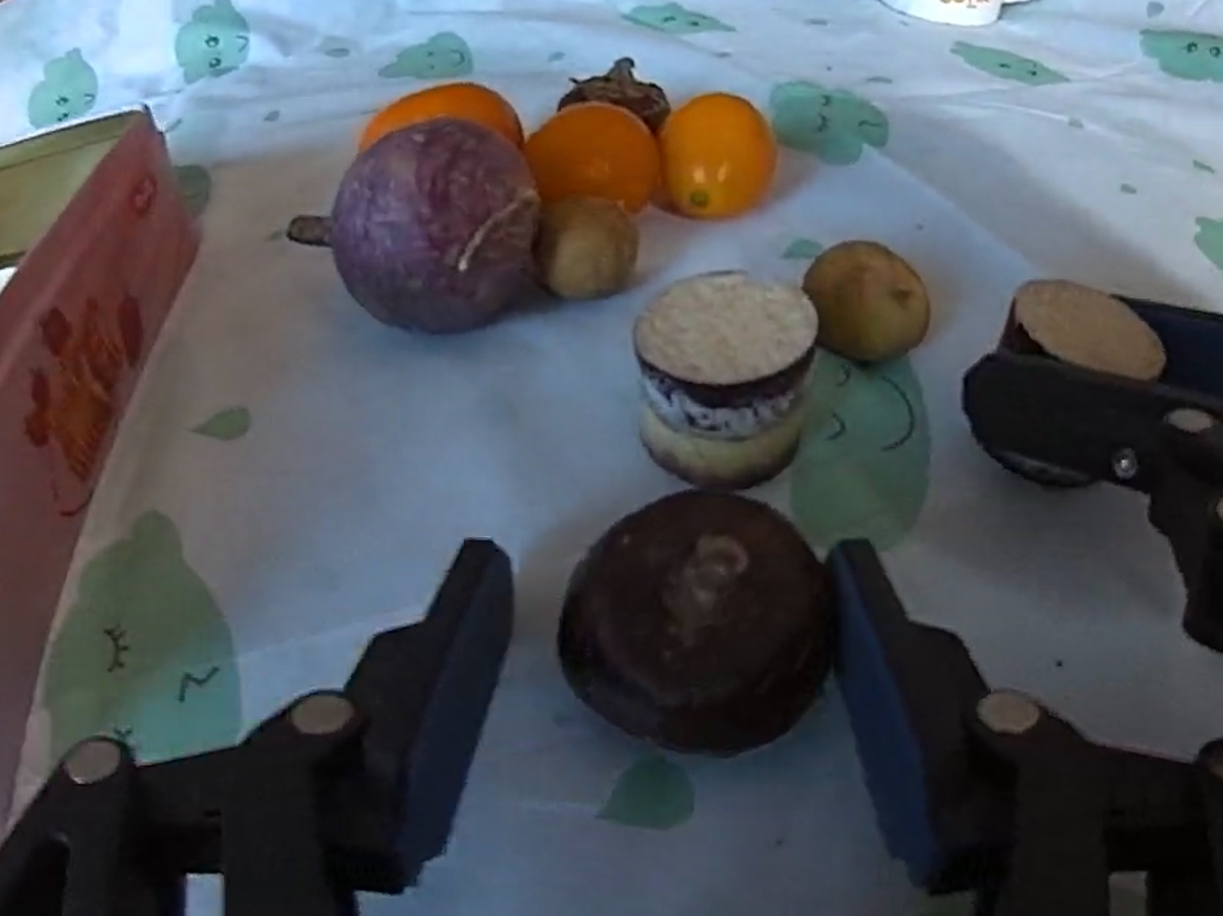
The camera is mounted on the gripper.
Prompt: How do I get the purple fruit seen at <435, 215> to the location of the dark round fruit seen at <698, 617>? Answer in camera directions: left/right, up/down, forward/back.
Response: 5.0 cm right; 6.2 cm down; 5.4 cm back

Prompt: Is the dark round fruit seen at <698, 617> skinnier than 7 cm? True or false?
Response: True

